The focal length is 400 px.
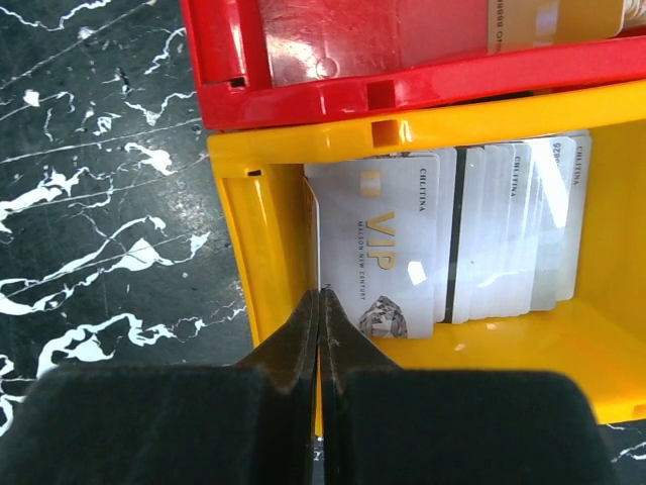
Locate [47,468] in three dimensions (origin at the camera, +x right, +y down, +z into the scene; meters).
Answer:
(-0.020, 0.016, 0.029)

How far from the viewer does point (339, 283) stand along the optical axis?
178 millimetres

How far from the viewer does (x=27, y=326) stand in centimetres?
19.9

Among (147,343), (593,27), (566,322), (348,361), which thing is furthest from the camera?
(147,343)

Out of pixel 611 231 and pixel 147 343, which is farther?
pixel 147 343

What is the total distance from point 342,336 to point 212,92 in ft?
0.254

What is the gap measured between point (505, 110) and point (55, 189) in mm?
187

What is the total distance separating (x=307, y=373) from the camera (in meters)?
0.074

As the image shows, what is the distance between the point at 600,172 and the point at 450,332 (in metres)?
0.096

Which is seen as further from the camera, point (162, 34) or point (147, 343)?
point (147, 343)

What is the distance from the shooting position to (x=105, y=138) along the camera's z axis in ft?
0.570

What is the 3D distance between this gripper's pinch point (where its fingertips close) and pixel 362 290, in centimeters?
3.6

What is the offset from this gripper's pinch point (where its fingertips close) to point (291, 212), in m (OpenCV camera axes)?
(-0.011, -0.032, 0.000)

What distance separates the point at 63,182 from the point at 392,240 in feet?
0.495

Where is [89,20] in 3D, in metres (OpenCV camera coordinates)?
(-0.095, -0.092, 0.159)

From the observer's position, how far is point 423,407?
32mm

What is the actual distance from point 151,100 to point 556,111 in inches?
6.05

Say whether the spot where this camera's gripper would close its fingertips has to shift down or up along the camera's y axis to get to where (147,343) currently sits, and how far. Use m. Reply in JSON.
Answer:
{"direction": "down", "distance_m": 0.031}

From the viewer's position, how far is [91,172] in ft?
0.583

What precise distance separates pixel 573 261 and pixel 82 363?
25.4cm

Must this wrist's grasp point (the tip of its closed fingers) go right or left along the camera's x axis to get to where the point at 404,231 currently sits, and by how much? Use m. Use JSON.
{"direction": "right", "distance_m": 0.037}

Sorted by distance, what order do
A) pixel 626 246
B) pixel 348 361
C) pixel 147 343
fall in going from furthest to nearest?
pixel 147 343 > pixel 626 246 > pixel 348 361

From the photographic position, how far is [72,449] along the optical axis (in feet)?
0.097

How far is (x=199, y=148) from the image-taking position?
178 millimetres

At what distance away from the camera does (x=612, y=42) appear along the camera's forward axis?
0.330 feet

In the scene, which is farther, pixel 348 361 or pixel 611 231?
pixel 611 231

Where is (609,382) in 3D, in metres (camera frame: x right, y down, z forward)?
(0.109, 0.052, 0.149)
